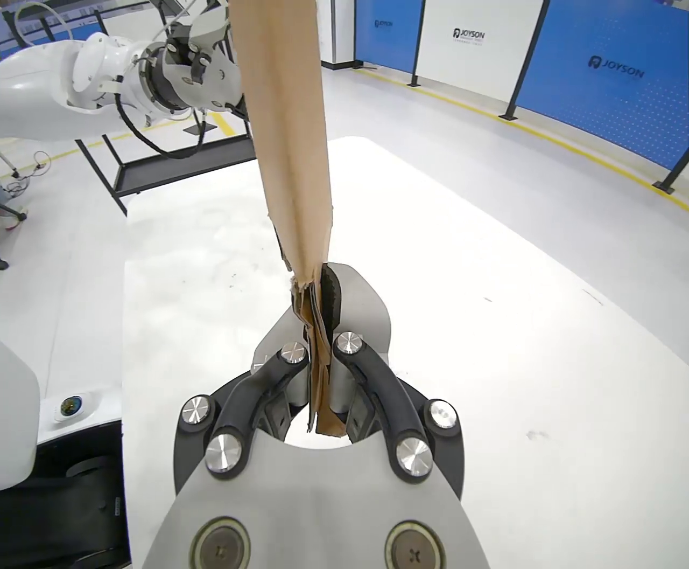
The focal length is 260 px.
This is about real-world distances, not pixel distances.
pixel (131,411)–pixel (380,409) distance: 316 millimetres
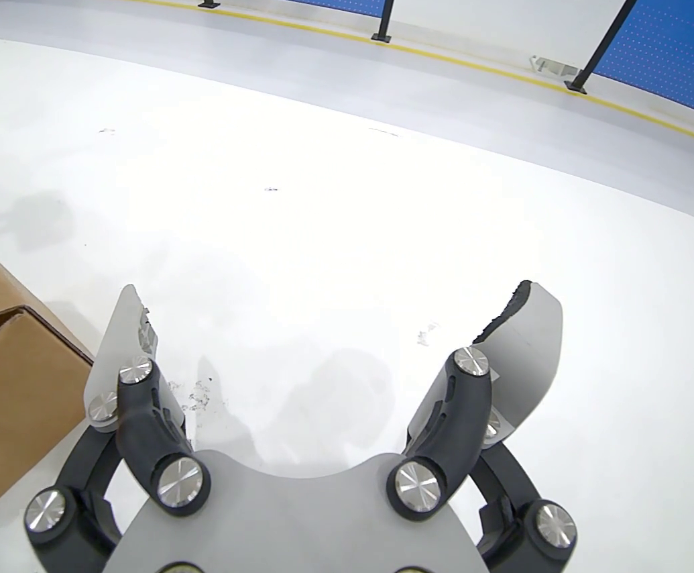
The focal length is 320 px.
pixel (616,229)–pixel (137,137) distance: 436 millimetres
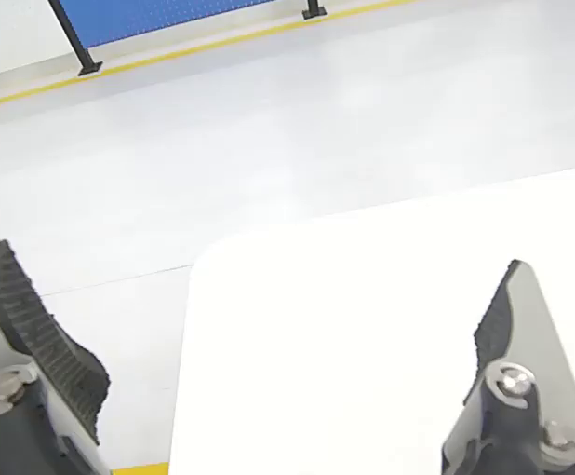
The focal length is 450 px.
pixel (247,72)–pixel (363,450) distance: 2190 millimetres
